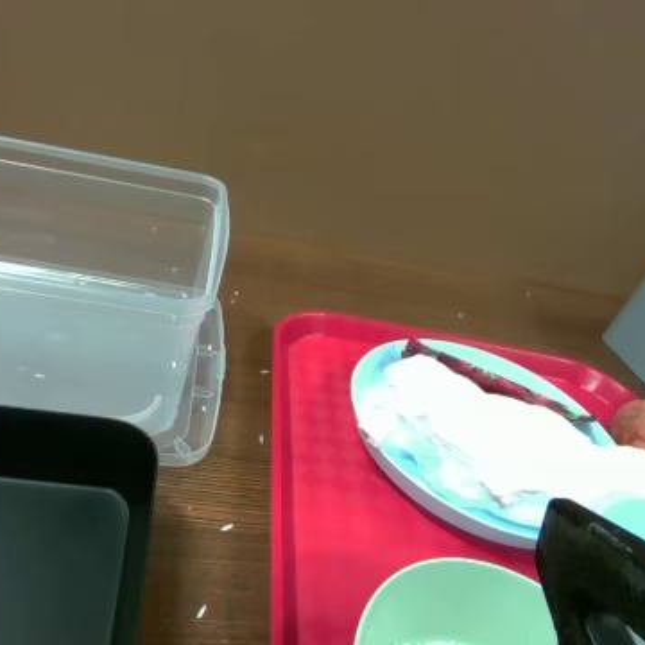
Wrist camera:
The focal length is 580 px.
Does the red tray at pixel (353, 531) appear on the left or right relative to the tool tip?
right
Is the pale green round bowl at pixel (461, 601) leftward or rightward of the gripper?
right
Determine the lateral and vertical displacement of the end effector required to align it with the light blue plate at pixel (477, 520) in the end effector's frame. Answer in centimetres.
11.8 cm to the right and 16.2 cm down
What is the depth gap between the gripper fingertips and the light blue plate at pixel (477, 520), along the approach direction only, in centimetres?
about 16.5 cm
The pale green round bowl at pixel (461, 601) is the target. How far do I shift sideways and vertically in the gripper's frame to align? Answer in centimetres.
8.8 cm to the right and 14.6 cm down
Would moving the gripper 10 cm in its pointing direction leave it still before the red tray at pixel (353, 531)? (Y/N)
Y
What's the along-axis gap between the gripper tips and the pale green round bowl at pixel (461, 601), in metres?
about 0.102 m
